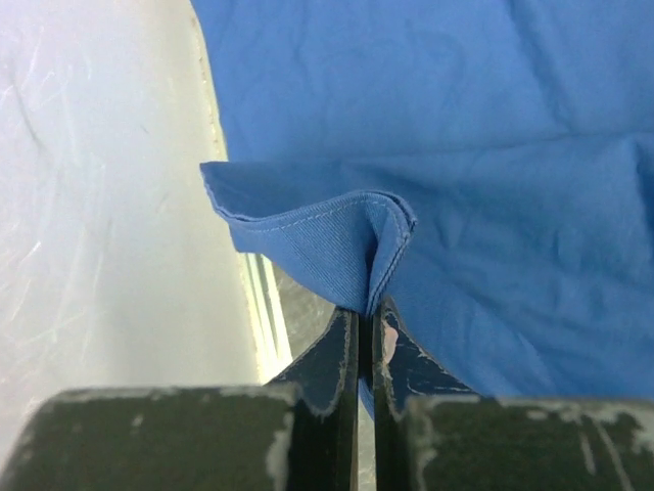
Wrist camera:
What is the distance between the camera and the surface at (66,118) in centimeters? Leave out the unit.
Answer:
38.3
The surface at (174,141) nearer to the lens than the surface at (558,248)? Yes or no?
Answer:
No.
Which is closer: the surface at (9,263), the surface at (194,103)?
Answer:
surface at (9,263)
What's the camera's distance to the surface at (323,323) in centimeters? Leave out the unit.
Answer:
39.1
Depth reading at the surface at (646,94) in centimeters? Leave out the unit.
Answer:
25.2
